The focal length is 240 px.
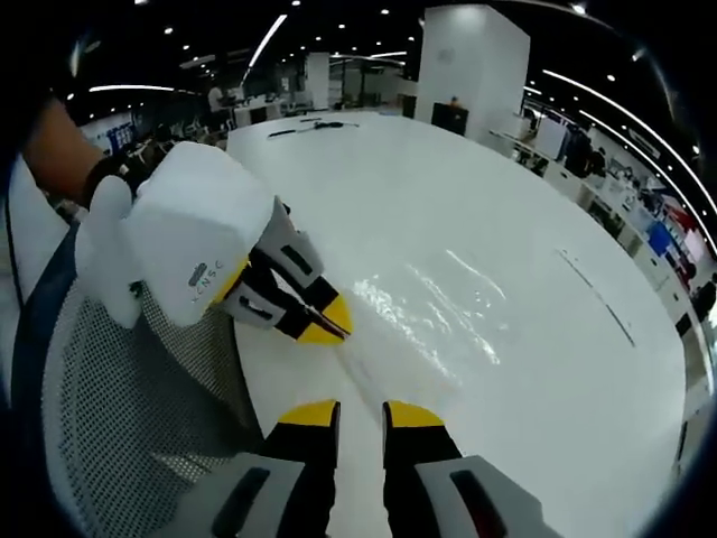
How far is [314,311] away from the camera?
0.196m

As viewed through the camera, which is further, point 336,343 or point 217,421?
point 336,343

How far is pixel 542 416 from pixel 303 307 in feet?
0.883

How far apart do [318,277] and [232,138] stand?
119.5 centimetres

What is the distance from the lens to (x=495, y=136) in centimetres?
164.5

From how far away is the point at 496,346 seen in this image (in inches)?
8.81

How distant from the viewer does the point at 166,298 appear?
0.233ft

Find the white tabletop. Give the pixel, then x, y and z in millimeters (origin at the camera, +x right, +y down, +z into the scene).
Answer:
(471, 202), at (239, -181, 444)

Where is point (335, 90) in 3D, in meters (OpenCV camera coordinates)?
(-0.446, -3.618, 3.217)

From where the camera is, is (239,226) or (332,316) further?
(332,316)

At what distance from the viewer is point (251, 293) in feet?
0.503

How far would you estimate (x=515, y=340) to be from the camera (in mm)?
229

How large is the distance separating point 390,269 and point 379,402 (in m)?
0.164

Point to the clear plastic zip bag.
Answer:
[437,319]

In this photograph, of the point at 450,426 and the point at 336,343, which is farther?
the point at 336,343

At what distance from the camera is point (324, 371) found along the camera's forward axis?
0.671 feet

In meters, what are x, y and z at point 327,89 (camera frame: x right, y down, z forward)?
(-0.562, -3.465, 3.037)

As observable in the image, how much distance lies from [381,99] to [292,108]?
1699 mm

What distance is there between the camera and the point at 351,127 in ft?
2.957
